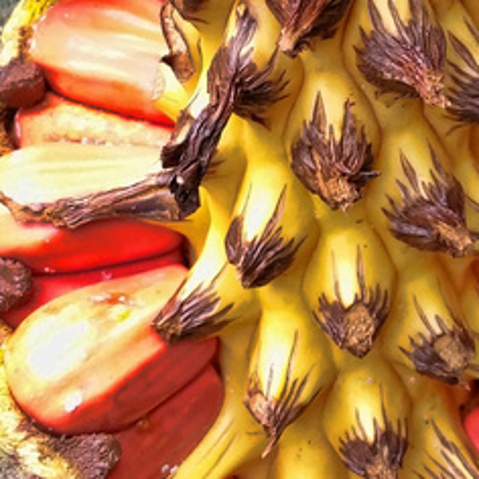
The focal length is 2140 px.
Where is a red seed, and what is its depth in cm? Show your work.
Position in the image: (102, 354)
Edges: (13, 394), (214, 341)
Apparent span = √((214 − 13)² + (394 − 341)²) = 208 px
True span ≈ 3.7 cm
Depth = focal length × true span ÷ apparent span = 2140 × 3.7 ÷ 208 = 38.1 cm
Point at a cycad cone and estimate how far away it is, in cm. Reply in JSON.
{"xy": [352, 53], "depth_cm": 35.6}
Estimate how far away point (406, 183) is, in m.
0.364
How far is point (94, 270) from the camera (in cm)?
39.8
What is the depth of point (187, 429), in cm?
38.9
